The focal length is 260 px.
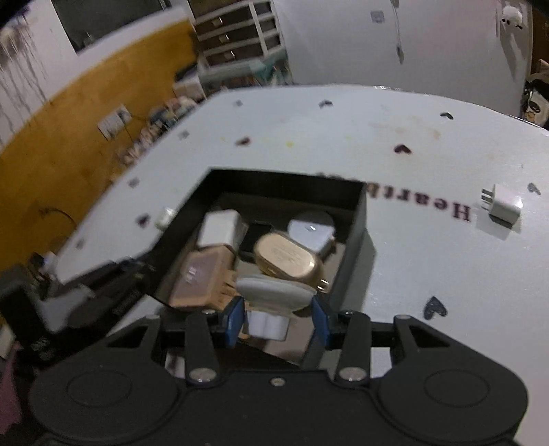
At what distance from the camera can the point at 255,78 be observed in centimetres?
90.1

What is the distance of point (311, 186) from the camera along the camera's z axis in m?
0.259

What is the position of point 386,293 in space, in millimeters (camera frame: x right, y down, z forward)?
(101, 53, 226)

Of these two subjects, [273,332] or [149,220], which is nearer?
[273,332]

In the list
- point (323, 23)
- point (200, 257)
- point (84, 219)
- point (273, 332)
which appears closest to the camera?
point (273, 332)

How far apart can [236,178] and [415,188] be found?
226mm

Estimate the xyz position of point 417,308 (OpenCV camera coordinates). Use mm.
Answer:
(127, 65, 207)

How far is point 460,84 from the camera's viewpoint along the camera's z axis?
70.5 centimetres

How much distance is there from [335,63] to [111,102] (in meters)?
1.038

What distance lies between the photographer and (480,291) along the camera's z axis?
7.60 inches

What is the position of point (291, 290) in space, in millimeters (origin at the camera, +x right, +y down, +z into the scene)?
(6, 27, 131)

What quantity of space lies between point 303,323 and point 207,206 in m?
0.189

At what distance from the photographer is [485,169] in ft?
0.905

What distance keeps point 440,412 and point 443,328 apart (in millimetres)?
195

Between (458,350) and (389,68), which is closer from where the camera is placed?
(458,350)

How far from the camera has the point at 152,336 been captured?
0.234 ft

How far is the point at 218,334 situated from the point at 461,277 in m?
0.237

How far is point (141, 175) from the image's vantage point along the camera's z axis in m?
0.500

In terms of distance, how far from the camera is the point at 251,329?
12.2 cm

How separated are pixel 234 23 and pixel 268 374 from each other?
117.3 cm

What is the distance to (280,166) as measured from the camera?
382mm

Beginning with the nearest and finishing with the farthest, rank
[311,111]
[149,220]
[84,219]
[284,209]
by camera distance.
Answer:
1. [284,209]
2. [149,220]
3. [311,111]
4. [84,219]

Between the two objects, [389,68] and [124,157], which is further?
[124,157]
